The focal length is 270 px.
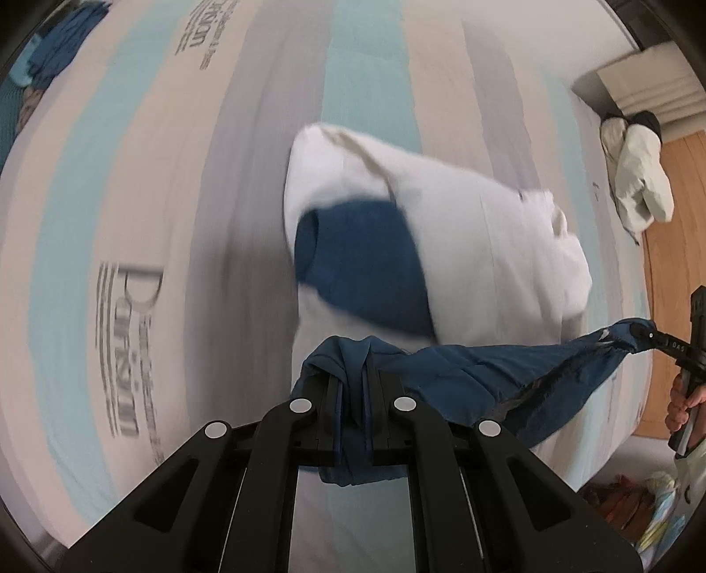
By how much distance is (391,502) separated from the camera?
0.259m

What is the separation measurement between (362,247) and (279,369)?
141 mm

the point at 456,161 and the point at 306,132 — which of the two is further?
the point at 456,161

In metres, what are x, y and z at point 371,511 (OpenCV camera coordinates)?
(0.028, 0.278, 0.252)

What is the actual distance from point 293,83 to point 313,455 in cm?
38.3

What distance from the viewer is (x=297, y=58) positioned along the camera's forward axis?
0.278 m

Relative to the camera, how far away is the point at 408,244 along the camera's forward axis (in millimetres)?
247

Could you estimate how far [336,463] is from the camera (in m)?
0.063

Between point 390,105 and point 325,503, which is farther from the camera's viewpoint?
point 390,105

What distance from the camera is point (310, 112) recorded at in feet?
0.921

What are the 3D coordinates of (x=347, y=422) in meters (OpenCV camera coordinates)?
(-0.001, 0.052, 0.097)

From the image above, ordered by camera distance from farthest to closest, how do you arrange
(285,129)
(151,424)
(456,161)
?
(456,161) > (285,129) > (151,424)

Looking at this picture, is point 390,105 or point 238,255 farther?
point 390,105

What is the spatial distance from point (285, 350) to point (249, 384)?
0.050 meters

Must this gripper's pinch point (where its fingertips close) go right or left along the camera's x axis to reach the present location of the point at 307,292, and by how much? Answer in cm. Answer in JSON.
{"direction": "left", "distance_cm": 3.8}

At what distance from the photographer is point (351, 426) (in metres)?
0.097

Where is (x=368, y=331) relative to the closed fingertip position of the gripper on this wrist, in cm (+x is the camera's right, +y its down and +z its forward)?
(1.8, 0.5, 11.4)

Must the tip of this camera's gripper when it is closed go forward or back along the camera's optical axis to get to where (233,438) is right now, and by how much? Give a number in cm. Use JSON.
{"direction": "back", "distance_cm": 6.8}

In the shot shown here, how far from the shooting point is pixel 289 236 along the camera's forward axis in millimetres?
255

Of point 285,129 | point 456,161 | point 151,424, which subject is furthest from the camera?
point 456,161

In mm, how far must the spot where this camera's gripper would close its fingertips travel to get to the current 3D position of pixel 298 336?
137

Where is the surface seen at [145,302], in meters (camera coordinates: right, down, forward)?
(-0.206, 0.015, 0.220)

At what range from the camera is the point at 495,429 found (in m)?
0.061

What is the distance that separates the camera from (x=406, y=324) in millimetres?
248

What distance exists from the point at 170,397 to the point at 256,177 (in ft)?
0.807

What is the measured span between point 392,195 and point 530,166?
0.328 m
